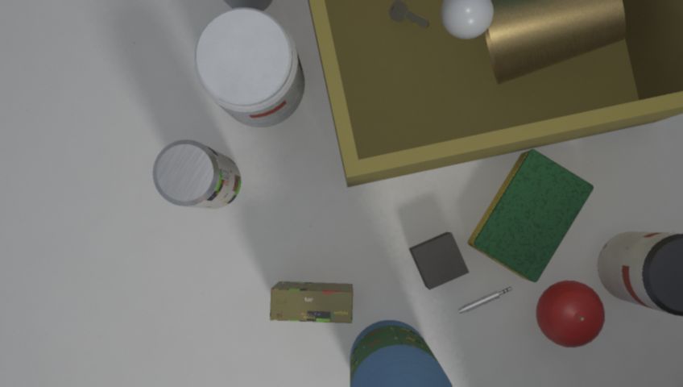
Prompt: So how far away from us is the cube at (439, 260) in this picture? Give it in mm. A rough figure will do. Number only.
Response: 708

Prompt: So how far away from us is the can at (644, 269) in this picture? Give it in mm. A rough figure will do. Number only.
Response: 627

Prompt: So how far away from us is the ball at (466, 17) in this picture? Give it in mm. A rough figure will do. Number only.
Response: 625

